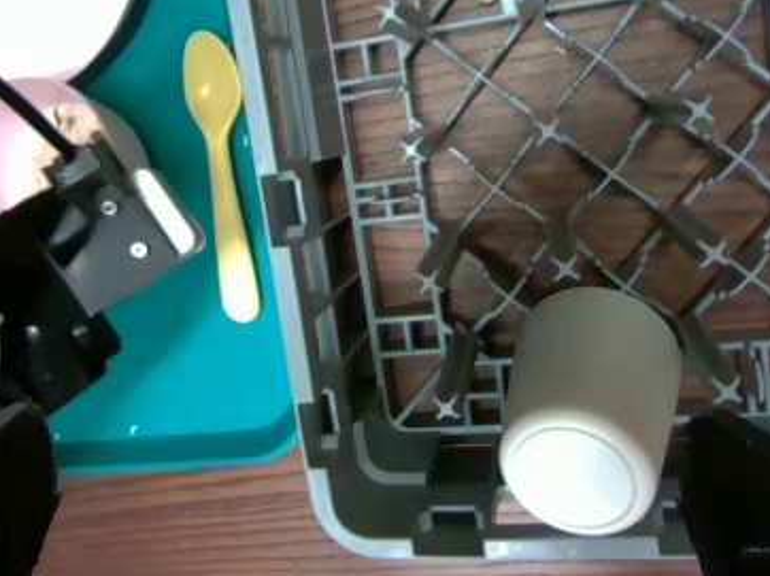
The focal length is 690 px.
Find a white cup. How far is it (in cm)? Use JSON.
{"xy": [592, 398], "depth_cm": 25.2}
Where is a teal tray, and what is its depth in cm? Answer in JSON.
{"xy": [186, 407], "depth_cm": 41.4}
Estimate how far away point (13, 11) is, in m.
0.40
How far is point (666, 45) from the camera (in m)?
0.32
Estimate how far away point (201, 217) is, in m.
0.39
